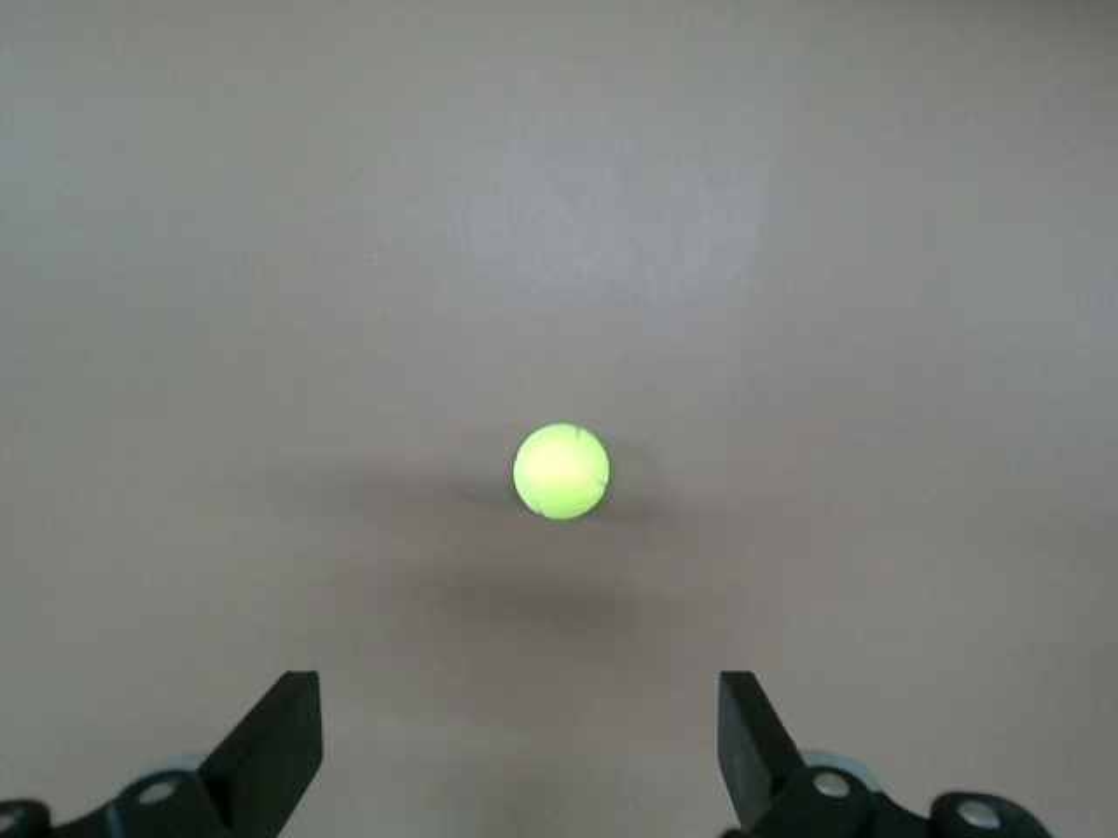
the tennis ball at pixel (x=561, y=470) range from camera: 46.9 centimetres.
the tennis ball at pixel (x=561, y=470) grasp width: 6.6 centimetres.
